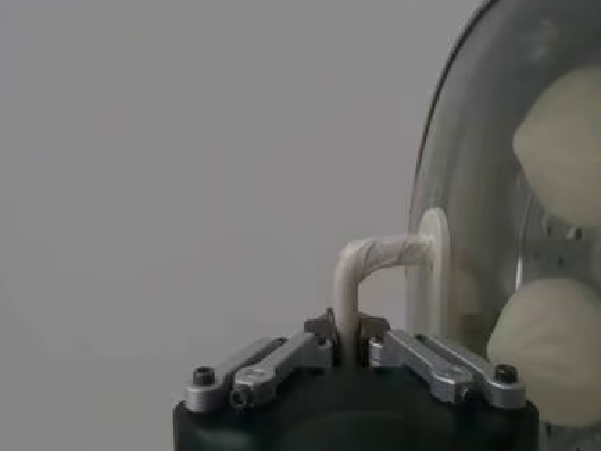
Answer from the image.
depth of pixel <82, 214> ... 47.7 centimetres
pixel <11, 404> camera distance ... 45.5 centimetres
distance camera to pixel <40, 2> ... 48.9 centimetres
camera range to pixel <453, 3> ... 51.6 centimetres
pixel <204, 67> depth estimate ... 49.7 centimetres
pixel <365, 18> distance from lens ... 50.9 centimetres
